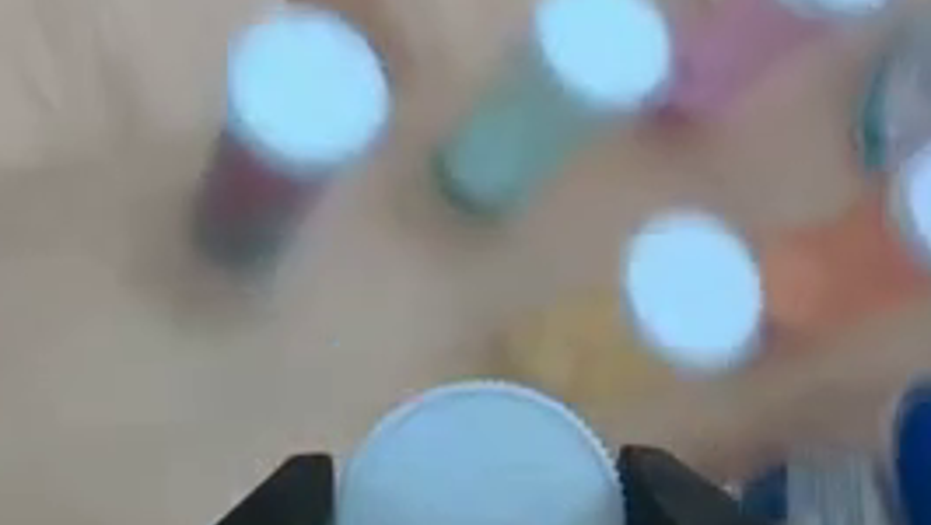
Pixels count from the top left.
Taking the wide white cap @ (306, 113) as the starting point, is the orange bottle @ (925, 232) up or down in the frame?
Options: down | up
down
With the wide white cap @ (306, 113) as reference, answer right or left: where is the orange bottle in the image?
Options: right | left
right
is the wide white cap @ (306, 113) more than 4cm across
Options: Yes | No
No
